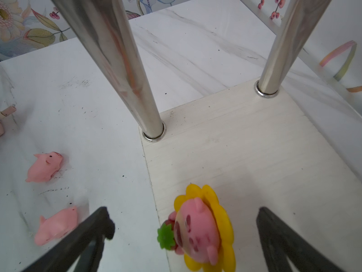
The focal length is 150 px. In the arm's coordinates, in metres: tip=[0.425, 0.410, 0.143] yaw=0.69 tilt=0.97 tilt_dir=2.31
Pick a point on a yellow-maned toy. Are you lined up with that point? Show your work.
Yellow-maned toy: pixel (195, 228)
Going straight down, the gripper lands at: (180, 216)
Error right in the image ≈ 0.009 m
Error up in the image ≈ -0.008 m
Image right, in the arm's axes = (cos(yaw), sin(yaw)) = (cos(0.69), sin(0.69)) = (0.771, 0.637)
Image up, in the arm's axes = (-sin(yaw), cos(yaw)) = (-0.637, 0.771)
Move = error right × image right + error up × image up = 0.009 × (0.771, 0.637) + (-0.008) × (-0.637, 0.771) = (0.012, 0.000) m
Goal = tip + move = (0.425, 0.410) + (0.012, 0.000) = (0.437, 0.410) m
Length of the move = √(0.012² + 0.000²) = 0.012 m
Lined up (within 0.02 m)? 0.012 < 0.02, so yes
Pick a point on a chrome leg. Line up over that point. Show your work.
Chrome leg: pixel (134, 70)
Going straight down, the gripper lands at: (180, 216)
Error right in the image ≈ -0.029 m
Error up in the image ≈ 0.082 m
Image right, in the arm's axes = (cos(yaw), sin(yaw)) = (cos(0.69), sin(0.69)) = (0.771, 0.637)
Image up, in the arm's axes = (-sin(yaw), cos(yaw)) = (-0.637, 0.771)
Move = error right × image right + error up × image up = -0.029 × (0.771, 0.637) + 0.082 × (-0.637, 0.771) = (-0.075, 0.045) m
Goal = tip + move = (0.425, 0.410) + (-0.075, 0.045) = (0.350, 0.455) m
Length of the move = √((-0.075)² + 0.045²) = 0.087 m
Lined up before the move (within 0.02 m)? 0.087 ≥ 0.02, so no
